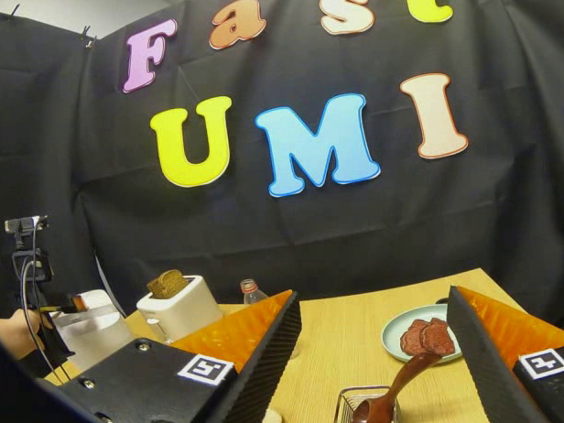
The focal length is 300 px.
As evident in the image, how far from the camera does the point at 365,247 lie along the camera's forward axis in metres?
0.87

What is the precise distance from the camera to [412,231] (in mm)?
816

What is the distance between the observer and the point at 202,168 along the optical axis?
96.9 centimetres

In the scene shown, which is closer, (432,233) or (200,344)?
(200,344)

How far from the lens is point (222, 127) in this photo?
3.076ft

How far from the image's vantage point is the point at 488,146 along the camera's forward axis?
0.71 m

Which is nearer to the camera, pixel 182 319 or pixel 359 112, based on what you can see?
pixel 182 319

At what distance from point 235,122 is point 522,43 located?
1.02m

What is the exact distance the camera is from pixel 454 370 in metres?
0.36

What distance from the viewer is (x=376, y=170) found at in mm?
832

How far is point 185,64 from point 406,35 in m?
0.81

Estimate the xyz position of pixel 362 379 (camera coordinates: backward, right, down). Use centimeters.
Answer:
(-44.4, 11.2, 35.3)

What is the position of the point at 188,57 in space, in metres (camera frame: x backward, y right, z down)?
(-0.939, -0.403, -0.618)

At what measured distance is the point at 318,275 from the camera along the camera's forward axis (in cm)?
92.1

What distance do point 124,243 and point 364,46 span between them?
1.22m

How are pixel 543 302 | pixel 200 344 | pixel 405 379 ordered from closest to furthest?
pixel 200 344 → pixel 405 379 → pixel 543 302

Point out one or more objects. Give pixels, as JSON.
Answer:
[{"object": "wooden spoon", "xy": [379, 412]}]

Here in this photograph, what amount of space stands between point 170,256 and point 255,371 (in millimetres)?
1062
